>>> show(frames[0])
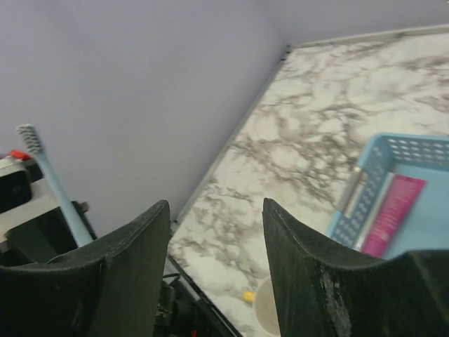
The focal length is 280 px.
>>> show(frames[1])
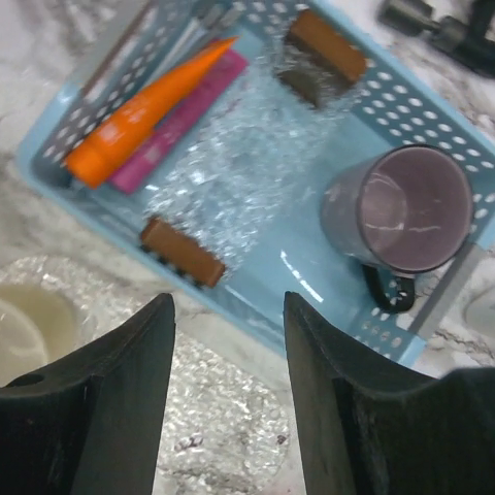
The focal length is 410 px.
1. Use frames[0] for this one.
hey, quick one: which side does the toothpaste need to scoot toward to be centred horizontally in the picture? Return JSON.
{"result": "left"}
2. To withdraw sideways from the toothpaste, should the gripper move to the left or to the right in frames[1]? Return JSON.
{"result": "right"}
